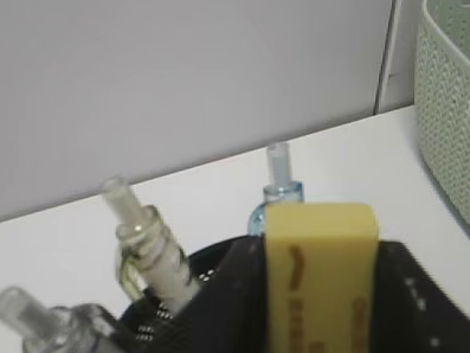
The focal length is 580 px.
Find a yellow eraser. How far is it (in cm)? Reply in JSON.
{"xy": [317, 283], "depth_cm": 10.7}
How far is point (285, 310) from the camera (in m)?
0.108
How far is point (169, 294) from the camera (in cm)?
13.6
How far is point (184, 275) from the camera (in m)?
0.137
